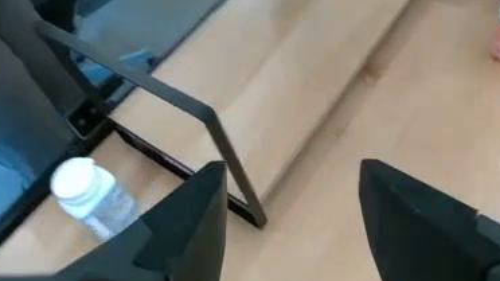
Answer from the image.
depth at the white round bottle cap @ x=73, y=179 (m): 0.38
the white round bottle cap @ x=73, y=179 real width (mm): 42
